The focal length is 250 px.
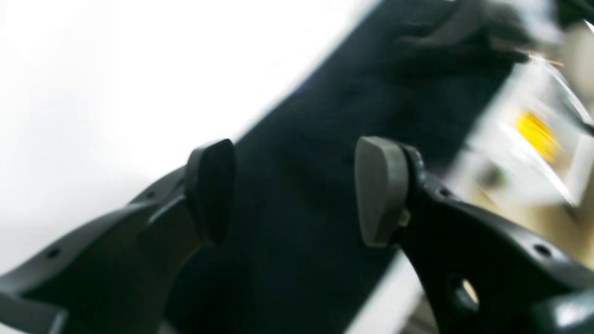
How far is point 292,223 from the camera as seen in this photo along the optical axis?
23.0cm

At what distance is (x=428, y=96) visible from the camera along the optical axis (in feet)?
0.945

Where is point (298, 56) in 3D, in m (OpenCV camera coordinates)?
(-0.003, -0.115, 0.256)

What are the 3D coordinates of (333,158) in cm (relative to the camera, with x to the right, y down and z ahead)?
(3.1, -1.1, 24.6)

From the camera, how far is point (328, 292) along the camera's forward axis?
224 millimetres

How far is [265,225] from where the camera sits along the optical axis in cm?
22.5

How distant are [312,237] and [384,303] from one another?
9.2 cm

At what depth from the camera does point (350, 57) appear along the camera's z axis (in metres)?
0.275

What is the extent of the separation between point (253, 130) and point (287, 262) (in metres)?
0.124

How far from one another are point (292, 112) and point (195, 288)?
176 millimetres

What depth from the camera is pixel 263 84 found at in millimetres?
243

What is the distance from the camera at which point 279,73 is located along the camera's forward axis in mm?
248

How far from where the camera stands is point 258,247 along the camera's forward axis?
220 mm

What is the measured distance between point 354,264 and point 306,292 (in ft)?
0.165

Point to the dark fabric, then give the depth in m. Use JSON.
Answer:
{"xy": [297, 138], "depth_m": 0.242}
